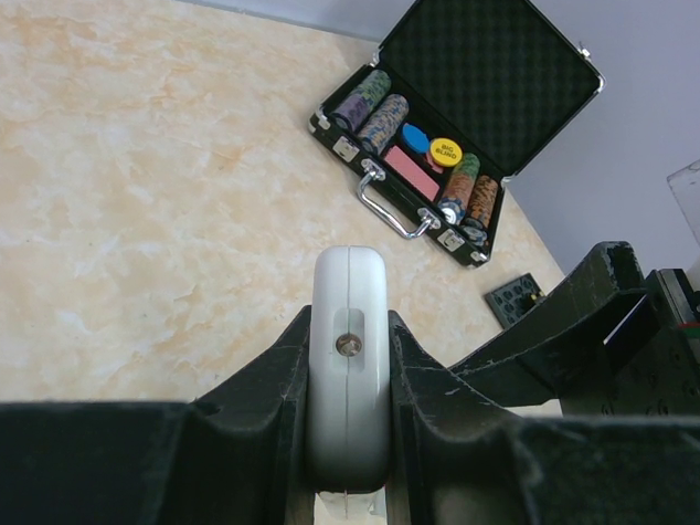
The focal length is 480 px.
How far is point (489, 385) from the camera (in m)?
0.200
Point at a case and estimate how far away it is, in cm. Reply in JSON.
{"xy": [495, 82], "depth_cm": 74.1}
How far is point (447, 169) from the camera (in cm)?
72.9
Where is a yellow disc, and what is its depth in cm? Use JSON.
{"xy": [443, 148], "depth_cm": 73.2}
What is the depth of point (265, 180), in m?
0.532
